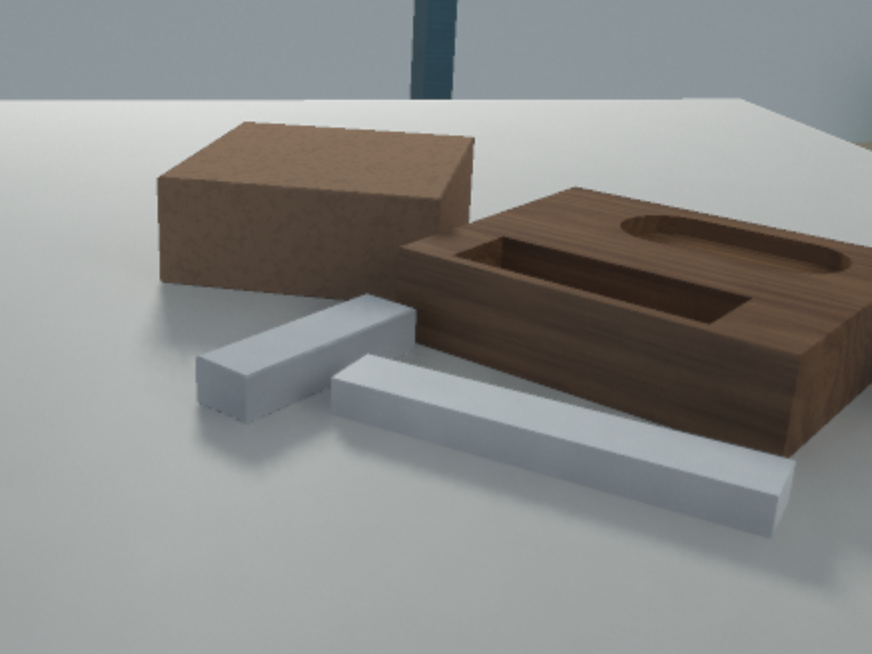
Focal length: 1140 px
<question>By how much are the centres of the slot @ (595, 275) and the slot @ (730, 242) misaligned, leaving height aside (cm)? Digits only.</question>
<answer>7.7</answer>
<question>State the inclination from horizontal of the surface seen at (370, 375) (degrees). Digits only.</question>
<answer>1</answer>
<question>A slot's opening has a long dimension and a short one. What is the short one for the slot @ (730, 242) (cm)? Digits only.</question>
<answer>4.3</answer>
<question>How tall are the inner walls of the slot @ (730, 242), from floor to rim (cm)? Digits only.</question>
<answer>0.8</answer>
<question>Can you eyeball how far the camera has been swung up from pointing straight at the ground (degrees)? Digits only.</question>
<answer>69</answer>
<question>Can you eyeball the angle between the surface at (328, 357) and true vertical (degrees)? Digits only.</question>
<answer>1</answer>
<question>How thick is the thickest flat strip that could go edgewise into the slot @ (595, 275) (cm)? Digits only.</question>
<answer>3.5</answer>
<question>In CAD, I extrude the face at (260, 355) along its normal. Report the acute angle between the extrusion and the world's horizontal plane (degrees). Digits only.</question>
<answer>90</answer>
